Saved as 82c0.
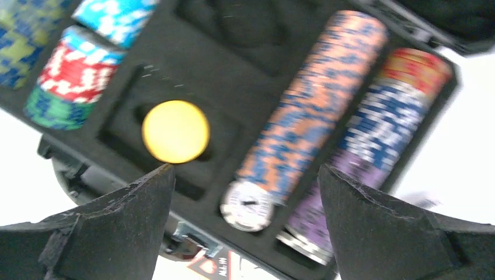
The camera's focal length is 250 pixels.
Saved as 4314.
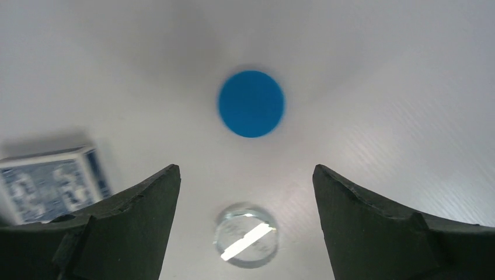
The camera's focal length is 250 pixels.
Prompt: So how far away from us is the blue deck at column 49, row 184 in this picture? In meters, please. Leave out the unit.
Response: 0.212

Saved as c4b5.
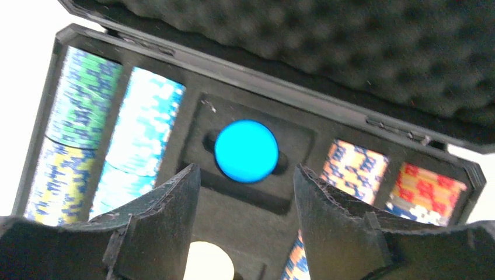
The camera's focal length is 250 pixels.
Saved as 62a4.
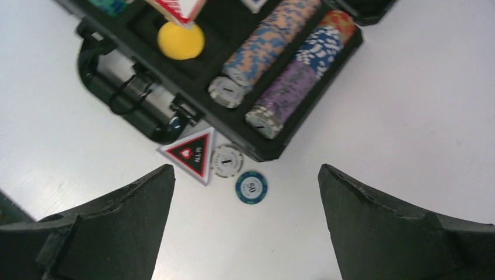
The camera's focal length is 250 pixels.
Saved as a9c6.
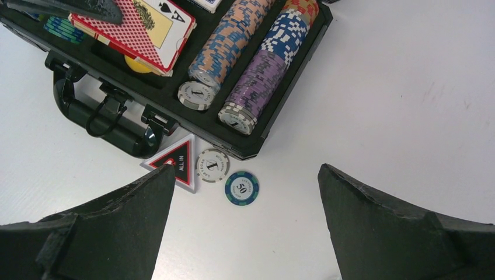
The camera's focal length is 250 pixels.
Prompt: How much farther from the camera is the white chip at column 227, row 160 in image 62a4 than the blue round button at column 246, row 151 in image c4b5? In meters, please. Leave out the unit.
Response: 0.109

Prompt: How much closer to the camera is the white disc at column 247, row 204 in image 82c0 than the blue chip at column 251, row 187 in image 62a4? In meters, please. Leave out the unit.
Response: 0.122

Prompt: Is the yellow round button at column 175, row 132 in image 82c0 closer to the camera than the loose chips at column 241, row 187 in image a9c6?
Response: Yes

